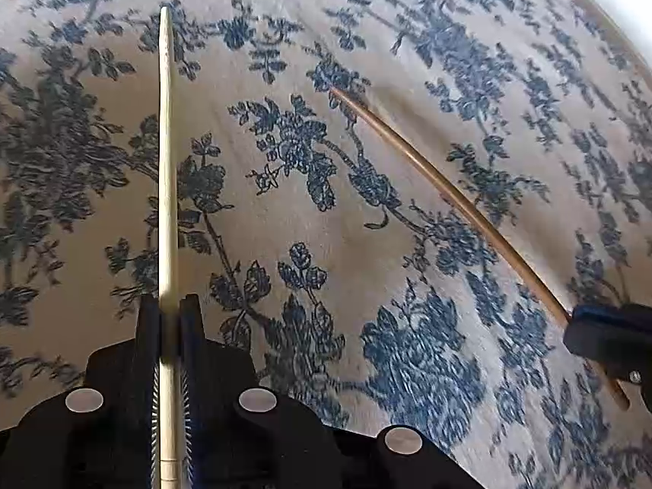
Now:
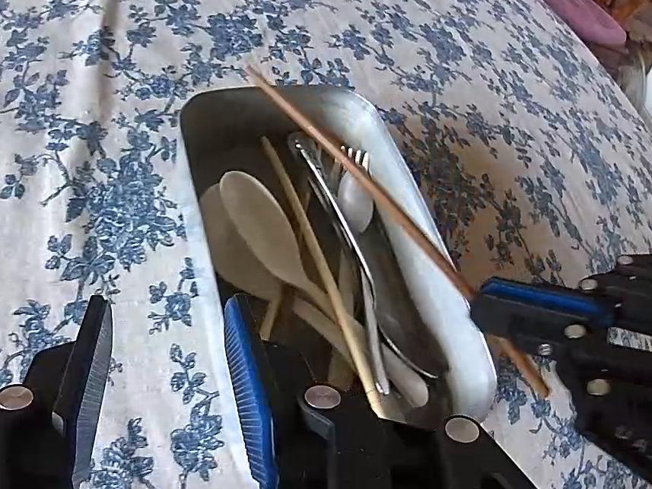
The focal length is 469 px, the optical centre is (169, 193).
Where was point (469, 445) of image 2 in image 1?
on the gripper
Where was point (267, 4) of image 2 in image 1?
out of view
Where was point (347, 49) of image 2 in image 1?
out of view
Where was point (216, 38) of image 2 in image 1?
out of view
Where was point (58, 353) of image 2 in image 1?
on the gripper
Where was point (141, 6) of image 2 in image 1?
out of view
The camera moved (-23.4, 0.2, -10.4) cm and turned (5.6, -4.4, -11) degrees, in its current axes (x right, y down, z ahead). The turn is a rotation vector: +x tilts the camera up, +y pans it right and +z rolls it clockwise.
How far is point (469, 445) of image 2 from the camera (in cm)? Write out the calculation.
In image 1: it moves with the camera, so can't triangulate
Depth ≈ 6.2 cm
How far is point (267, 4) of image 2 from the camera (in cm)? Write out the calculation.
In image 1: out of view, so can't triangulate
Depth ≈ 41.7 cm
